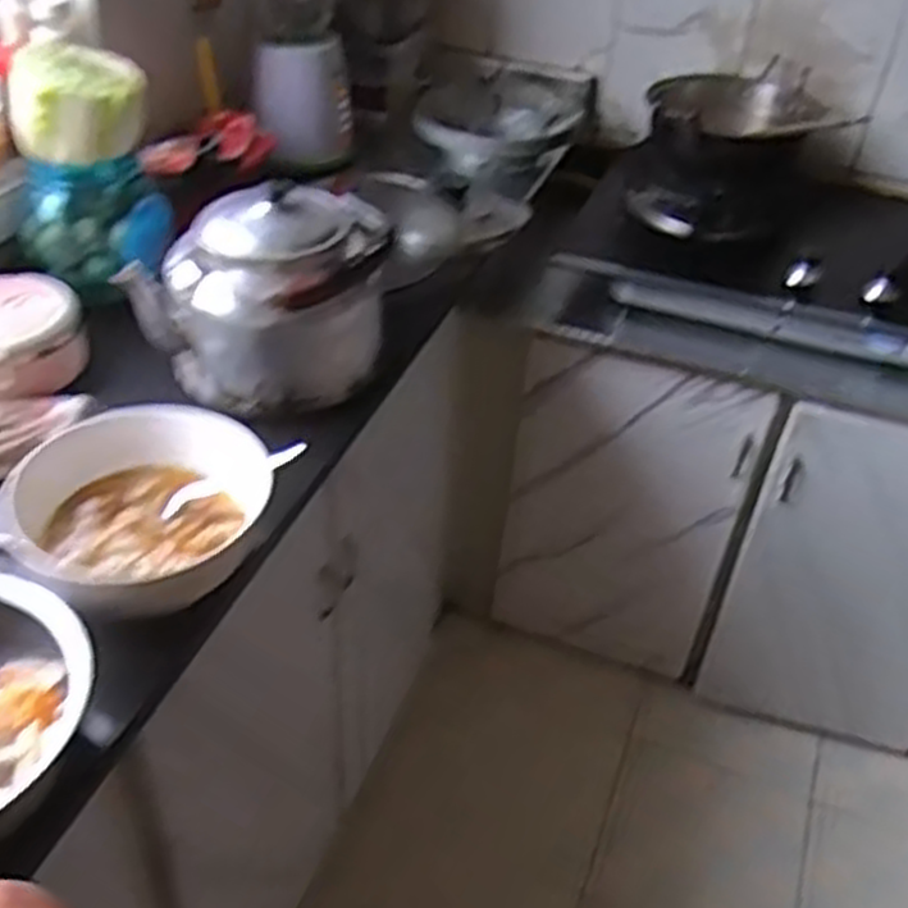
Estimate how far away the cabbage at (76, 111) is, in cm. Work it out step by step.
Edge pixels: (6, 103), (147, 103)
Physical span: about 14.7 cm
Apparent span = 147 - 6 = 141 px
Focal length: about 990 px
Distance from the camera = focal length * physical span / apparent span = 990 * 14.7 / 141 = 103.2 cm
